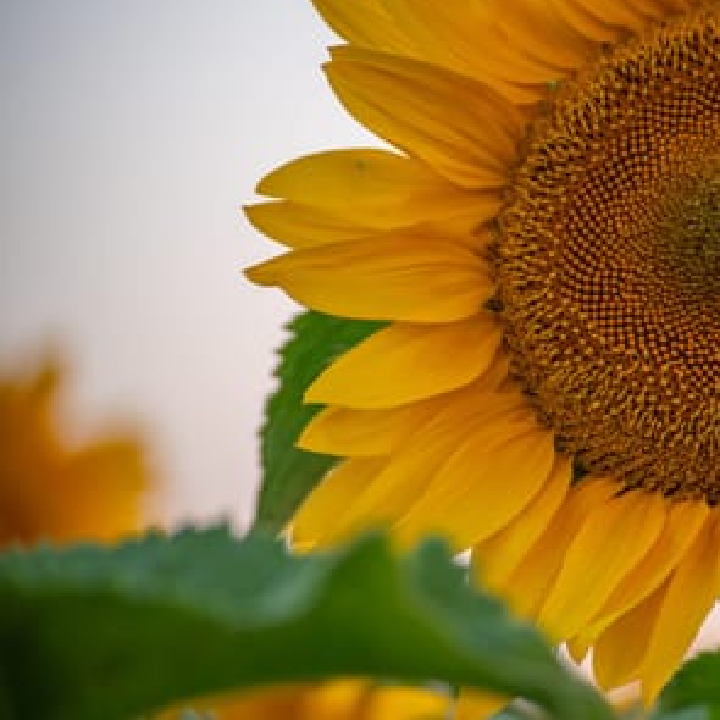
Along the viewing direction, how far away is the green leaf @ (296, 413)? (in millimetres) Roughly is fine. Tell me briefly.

In this image, the depth of the green leaf @ (296, 413) is roughly 663 millimetres.

